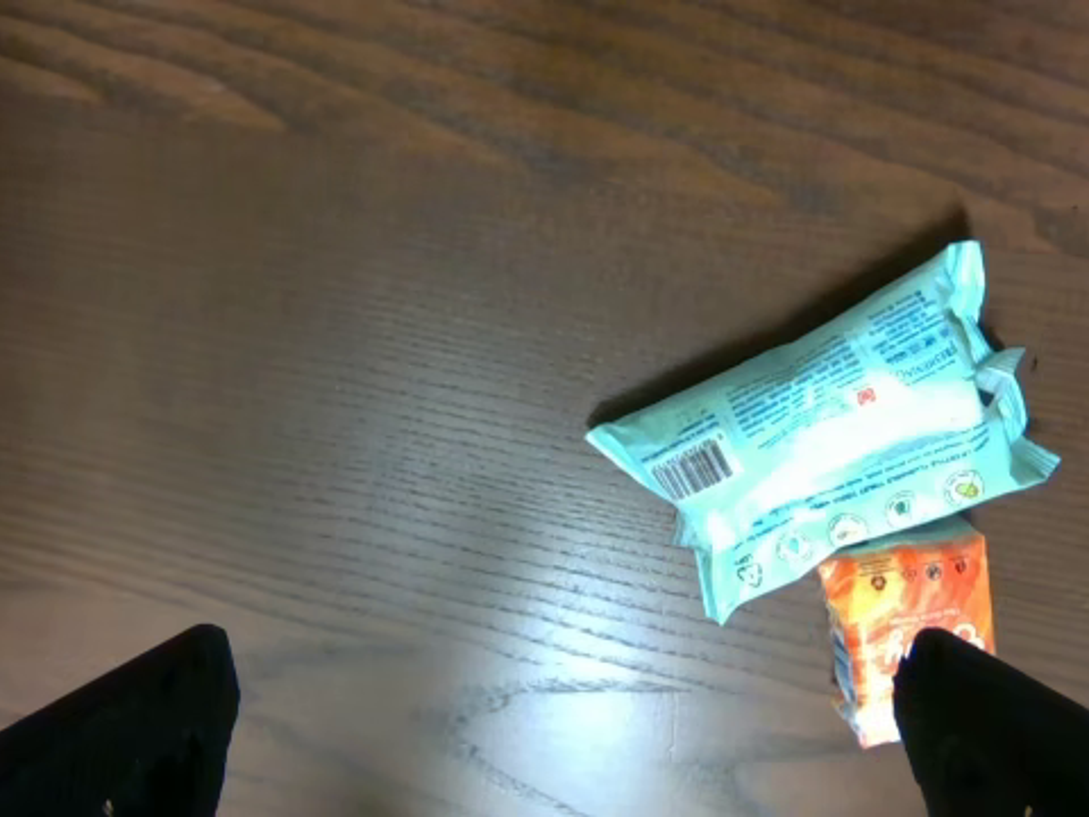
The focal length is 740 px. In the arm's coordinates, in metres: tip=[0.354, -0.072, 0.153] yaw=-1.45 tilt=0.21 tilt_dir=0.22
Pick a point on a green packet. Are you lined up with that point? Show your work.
Green packet: at (849, 439)
Spot straight below the gripper: (565, 388)
Error right in the image ≈ 0.089 m
Error up in the image ≈ -0.009 m
Image right, in the arm's axes = (cos(yaw), sin(yaw)) = (cos(-1.45), sin(-1.45)) = (0.121, -0.993)
Image up, in the arm's axes = (-sin(yaw), cos(yaw)) = (0.993, 0.121)
Move = error right × image right + error up × image up = 0.089 × (0.121, -0.993) + (-0.009) × (0.993, 0.121) = (0.002, -0.089) m
Goal = tip + move = (0.354, -0.072) + (0.002, -0.089) = (0.356, -0.161) m
Length of the move = √(0.002² + (-0.089)²) = 0.089 m
Lined up (within 0.02 m)? 0.089 ≥ 0.02, so no
